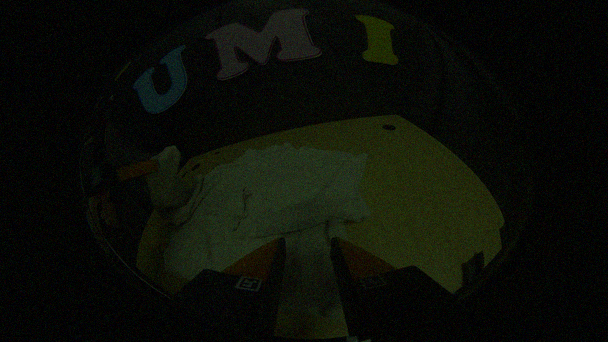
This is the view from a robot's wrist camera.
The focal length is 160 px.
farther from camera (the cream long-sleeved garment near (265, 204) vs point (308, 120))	point (308, 120)
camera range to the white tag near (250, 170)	44.8 centimeters
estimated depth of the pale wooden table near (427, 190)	25.4 centimeters
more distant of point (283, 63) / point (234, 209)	point (283, 63)
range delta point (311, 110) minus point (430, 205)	33.9 centimeters
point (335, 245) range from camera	13.0 centimeters
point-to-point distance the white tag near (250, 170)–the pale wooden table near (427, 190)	48.3 centimeters
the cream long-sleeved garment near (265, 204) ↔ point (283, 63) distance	49.7 centimeters
